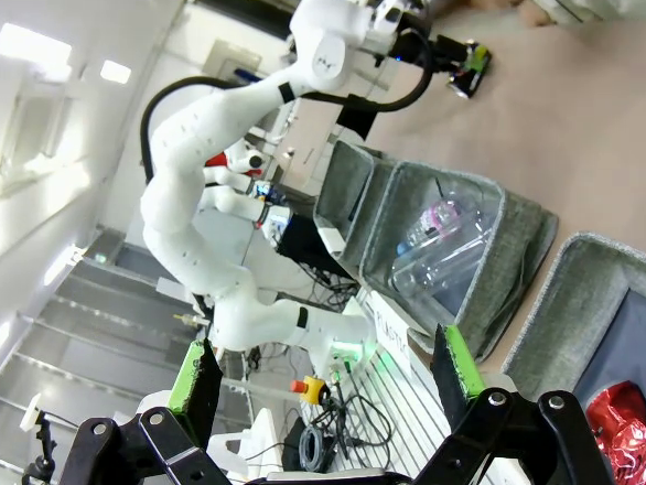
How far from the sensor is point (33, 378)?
2999 mm

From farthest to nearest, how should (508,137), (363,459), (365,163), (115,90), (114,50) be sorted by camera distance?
(115,90) → (114,50) → (365,163) → (363,459) → (508,137)

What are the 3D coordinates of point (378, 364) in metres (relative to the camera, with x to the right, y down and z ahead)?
(0.132, 0.287, 0.915)

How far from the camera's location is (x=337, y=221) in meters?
1.027

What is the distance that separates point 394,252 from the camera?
2.352 feet

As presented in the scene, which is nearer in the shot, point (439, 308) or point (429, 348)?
point (429, 348)

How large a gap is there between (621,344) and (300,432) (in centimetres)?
111.1

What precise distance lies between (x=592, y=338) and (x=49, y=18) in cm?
358.1

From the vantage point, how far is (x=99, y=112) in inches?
152.16

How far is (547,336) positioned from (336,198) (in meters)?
0.724

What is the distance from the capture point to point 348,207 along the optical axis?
1.023 meters

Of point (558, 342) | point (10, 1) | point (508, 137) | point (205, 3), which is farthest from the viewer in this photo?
point (205, 3)

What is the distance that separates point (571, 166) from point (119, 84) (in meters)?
4.853

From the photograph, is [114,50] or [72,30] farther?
[114,50]

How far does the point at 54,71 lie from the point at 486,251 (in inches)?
143.41

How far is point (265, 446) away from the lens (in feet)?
3.655

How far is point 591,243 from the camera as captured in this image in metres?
0.314

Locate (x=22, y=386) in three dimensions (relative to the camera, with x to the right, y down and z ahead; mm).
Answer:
(-2827, 1355, 2862)

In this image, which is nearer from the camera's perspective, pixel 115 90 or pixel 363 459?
pixel 363 459

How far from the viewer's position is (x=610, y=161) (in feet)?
1.292

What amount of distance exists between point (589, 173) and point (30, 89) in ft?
11.511

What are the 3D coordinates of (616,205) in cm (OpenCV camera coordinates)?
(33.7, -4.3, 37.4)

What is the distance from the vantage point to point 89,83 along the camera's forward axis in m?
3.386
